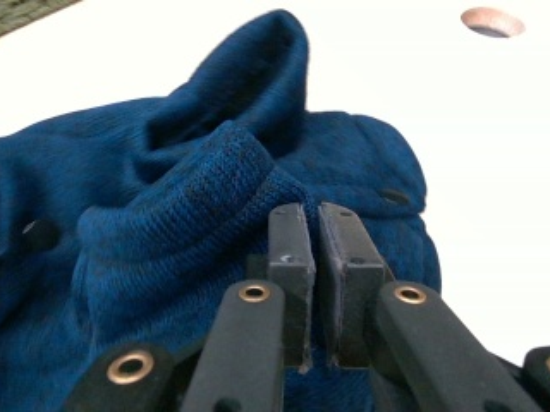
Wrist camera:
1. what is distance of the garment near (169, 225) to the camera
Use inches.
4 in
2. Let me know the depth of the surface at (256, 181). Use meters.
0.11 m
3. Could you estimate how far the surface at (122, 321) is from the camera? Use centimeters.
11 cm
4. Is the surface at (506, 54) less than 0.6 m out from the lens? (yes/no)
Yes
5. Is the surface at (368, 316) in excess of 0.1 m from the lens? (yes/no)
No
